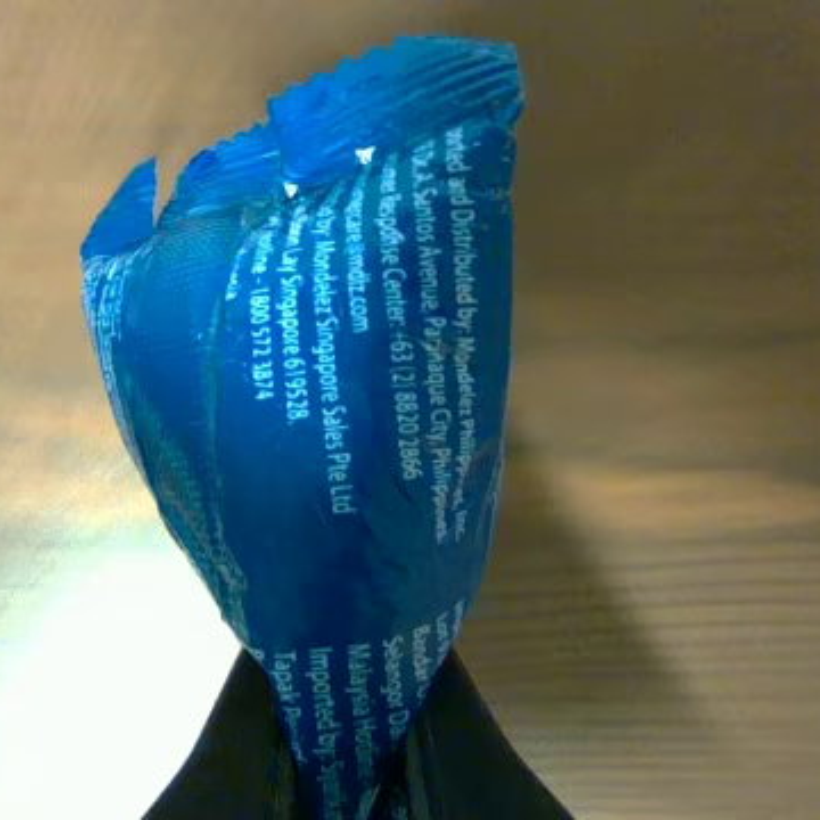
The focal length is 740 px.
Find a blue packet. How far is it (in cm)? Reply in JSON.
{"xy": [301, 297], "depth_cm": 6.5}
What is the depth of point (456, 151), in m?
0.067
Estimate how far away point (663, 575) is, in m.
0.178
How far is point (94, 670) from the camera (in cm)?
17.7
